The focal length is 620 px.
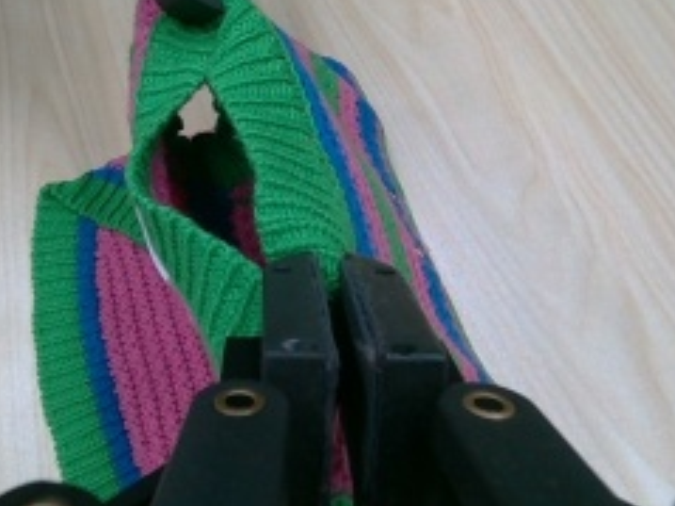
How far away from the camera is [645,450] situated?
20.6 centimetres

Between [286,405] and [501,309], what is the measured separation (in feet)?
0.558

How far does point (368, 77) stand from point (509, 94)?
0.196ft

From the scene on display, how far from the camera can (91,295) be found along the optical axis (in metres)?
0.210

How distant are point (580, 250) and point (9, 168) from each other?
22.3cm

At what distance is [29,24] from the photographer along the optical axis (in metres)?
0.268

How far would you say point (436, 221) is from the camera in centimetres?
23.9

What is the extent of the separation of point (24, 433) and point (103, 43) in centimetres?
17.2

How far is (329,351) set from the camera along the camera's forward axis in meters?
0.073

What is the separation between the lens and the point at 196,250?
10.9 centimetres

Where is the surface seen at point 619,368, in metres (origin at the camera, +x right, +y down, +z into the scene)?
(0.094, 0.039, 0.218)

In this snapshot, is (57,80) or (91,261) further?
(57,80)

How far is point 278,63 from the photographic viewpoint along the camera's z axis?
129mm

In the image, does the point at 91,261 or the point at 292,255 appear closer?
the point at 292,255

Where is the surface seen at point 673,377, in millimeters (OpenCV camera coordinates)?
(111, 42, 218)

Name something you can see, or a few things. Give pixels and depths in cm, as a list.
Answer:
- garment [258,131]: 12.0 cm

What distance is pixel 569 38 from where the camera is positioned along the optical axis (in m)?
0.288

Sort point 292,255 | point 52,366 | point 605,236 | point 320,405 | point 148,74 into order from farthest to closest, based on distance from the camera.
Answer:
point 605,236, point 52,366, point 148,74, point 292,255, point 320,405
